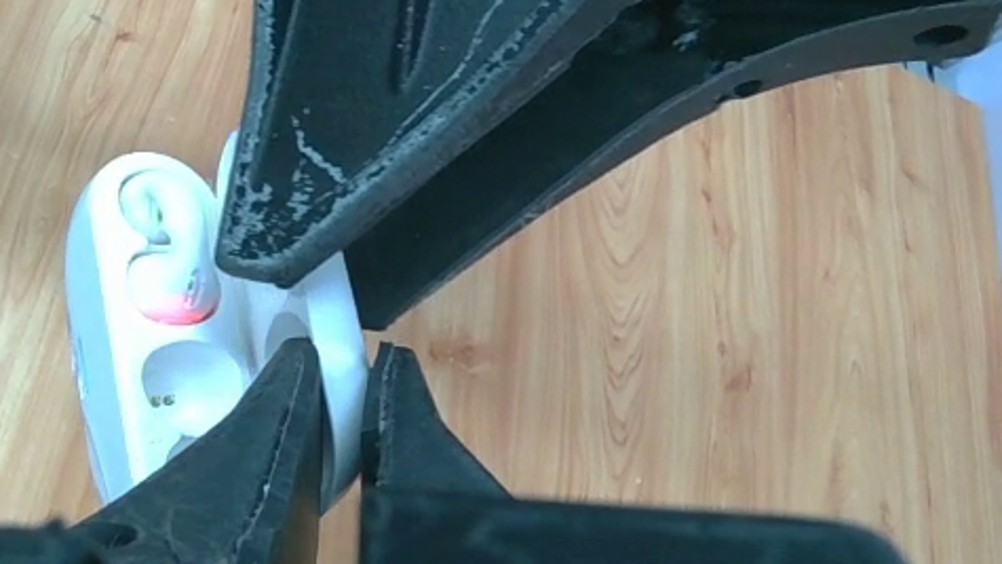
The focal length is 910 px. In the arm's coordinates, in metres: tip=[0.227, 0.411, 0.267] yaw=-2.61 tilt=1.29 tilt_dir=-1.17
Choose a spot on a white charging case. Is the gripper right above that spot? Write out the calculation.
White charging case: pixel (165, 377)
Spot straight below the gripper: (90, 521)
Gap right in the image ≈ -0.027 m (as if seen from straight overhead; perspective puts the point's pixel right of the landing spot)
Gap up in the image ≈ -0.002 m
Image right, in the arm's axes = (cos(yaw), sin(yaw)) = (cos(-2.61), sin(-2.61)) = (-0.862, -0.507)
Image up, in the arm's axes = (-sin(yaw), cos(yaw)) = (0.507, -0.862)
Move = gap right · image right + gap up · image up = -0.027 · (-0.862, -0.507) + (-0.002) · (0.507, -0.862) = (0.022, 0.015) m
Goal = tip + move = (0.227, 0.411) + (0.022, 0.015) = (0.249, 0.426) m
Length of the move = √(0.022² + 0.015²) = 0.027 m
Lined up (within 0.02 m)? 0.027 ≥ 0.02, so no
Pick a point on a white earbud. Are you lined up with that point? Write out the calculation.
White earbud: pixel (171, 275)
Spot straight below the gripper: (90, 521)
Gap right in the image ≈ -0.028 m (as if seen from straight overhead; perspective puts the point's pixel right of the landing spot)
Gap up in the image ≈ 0.014 m
Image right, in the arm's axes = (cos(yaw), sin(yaw)) = (cos(-2.61), sin(-2.61)) = (-0.862, -0.507)
Image up, in the arm's axes = (-sin(yaw), cos(yaw)) = (0.507, -0.862)
Move = gap right · image right + gap up · image up = -0.028 · (-0.862, -0.507) + 0.014 · (0.507, -0.862) = (0.031, 0.002) m
Goal = tip + move = (0.227, 0.411) + (0.031, 0.002) = (0.258, 0.413) m
Length of the move = √(0.031² + 0.002²) = 0.031 m
Lined up (within 0.02 m)? 0.031 ≥ 0.02, so no
